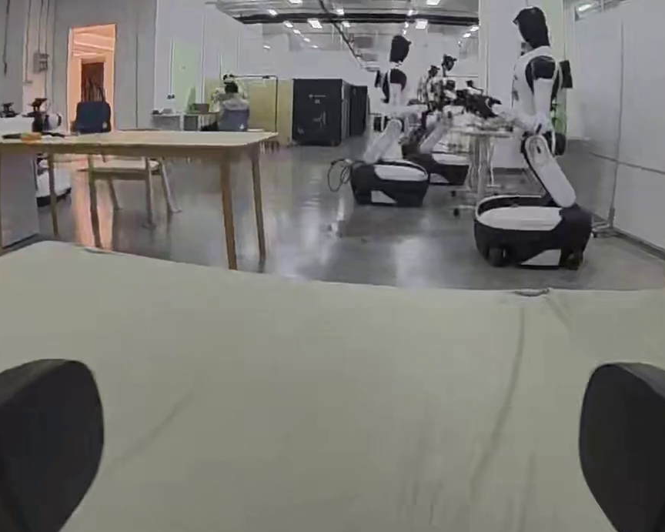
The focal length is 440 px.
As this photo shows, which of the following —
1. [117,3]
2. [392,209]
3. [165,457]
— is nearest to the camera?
[165,457]

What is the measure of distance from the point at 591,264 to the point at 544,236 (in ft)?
1.487

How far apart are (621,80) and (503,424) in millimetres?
3069

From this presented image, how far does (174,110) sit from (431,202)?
514.2 cm

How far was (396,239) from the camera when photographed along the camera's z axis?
3029 mm

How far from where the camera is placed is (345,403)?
0.695 metres

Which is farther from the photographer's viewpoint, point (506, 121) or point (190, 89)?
point (190, 89)

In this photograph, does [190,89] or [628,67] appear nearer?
[628,67]

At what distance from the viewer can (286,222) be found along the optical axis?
3479 millimetres

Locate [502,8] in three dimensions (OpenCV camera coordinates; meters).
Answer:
(2.296, -3.312, 4.783)

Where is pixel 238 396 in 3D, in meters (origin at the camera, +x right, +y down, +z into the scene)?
(-0.152, 0.219, 0.700)

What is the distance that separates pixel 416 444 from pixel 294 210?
3389 millimetres

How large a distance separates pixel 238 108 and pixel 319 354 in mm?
5854

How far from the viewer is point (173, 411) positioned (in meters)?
0.645

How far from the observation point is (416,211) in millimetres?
3784

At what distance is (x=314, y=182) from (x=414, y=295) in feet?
13.700

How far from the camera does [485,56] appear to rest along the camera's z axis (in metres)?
5.102

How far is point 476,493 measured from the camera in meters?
0.504

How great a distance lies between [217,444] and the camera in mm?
590

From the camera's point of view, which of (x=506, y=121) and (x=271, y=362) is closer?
(x=271, y=362)

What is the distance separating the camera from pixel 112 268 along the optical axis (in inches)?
46.37

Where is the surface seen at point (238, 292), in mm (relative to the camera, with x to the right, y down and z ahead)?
(-233, 72, 1089)

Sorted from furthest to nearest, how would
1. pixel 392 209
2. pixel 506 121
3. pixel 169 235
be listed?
pixel 392 209 > pixel 169 235 > pixel 506 121
